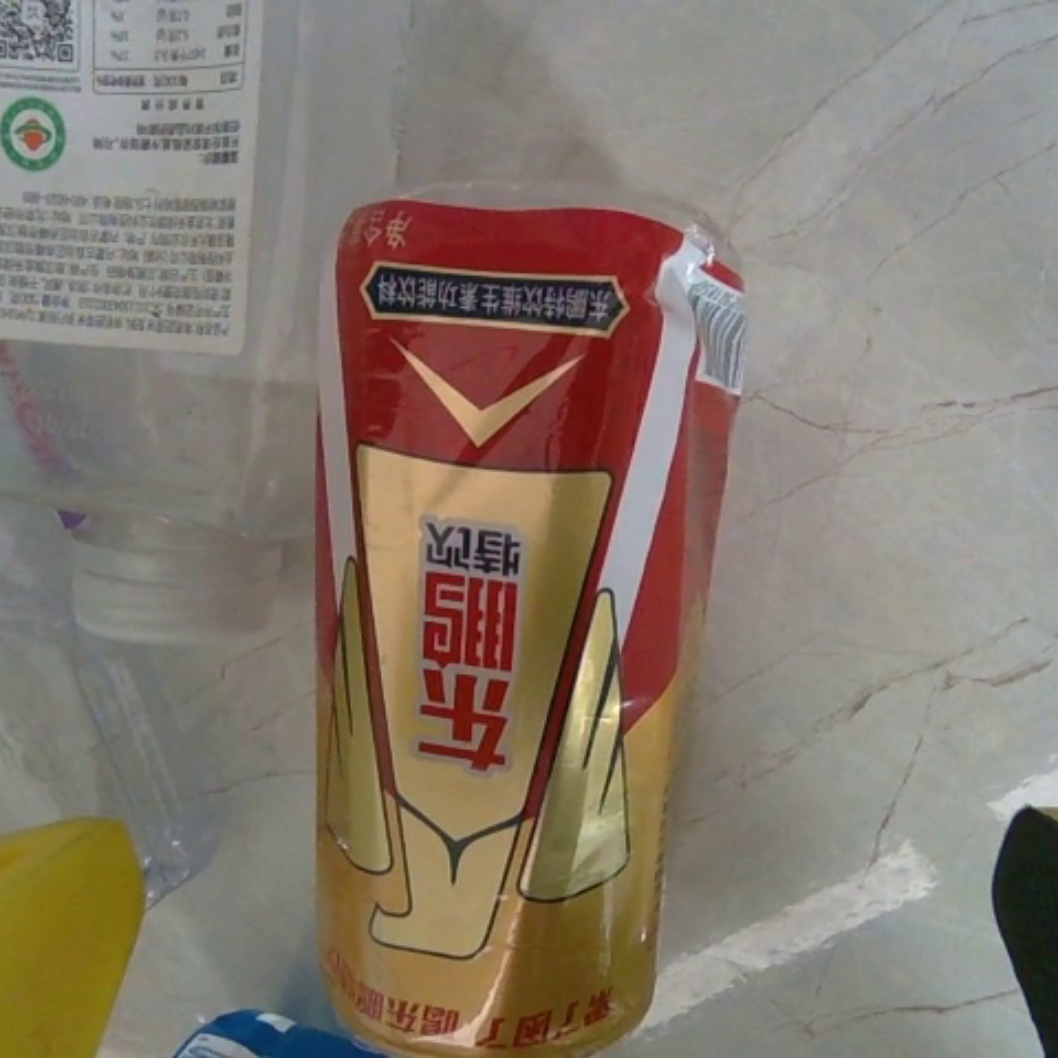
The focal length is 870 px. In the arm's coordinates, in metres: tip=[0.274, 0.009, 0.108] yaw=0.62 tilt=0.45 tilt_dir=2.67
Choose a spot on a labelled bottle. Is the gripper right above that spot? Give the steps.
Labelled bottle: at (139, 203)
Where the gripper would land: (624, 746)
Error right in the picture ≈ -0.087 m
Error up in the picture ≈ 0.090 m
Picture right, in the arm's axes = (cos(yaw), sin(yaw)) = (cos(0.62), sin(0.62)) = (0.814, 0.581)
Picture up, in the arm's axes = (-sin(yaw), cos(yaw)) = (-0.581, 0.814)
Move = error right × picture right + error up × picture up = -0.087 × (0.814, 0.581) + 0.090 × (-0.581, 0.814) = (-0.123, 0.023) m
Target = tip + move = (0.274, 0.009) + (-0.123, 0.023) = (0.151, 0.032) m
Distance to move = √((-0.123)² + 0.023²) = 0.125 m
Lined up (within 0.02 m)? 0.125 ≥ 0.02, so no
